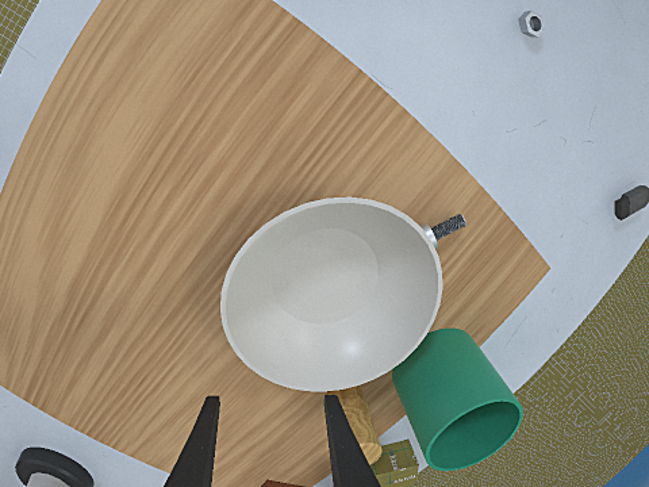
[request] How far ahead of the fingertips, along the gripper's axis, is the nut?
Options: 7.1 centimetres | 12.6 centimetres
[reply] 12.6 centimetres
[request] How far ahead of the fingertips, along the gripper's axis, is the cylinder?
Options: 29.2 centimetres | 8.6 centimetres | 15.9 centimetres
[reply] 8.6 centimetres
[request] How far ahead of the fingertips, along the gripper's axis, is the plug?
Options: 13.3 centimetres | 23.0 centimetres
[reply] 13.3 centimetres
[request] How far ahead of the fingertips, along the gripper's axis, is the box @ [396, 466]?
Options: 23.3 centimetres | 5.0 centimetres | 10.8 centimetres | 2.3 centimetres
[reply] 10.8 centimetres
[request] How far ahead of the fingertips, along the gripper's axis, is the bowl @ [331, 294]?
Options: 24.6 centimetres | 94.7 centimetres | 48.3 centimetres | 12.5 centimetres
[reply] 12.5 centimetres
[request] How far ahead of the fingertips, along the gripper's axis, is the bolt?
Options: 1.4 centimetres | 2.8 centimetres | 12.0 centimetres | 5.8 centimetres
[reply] 12.0 centimetres
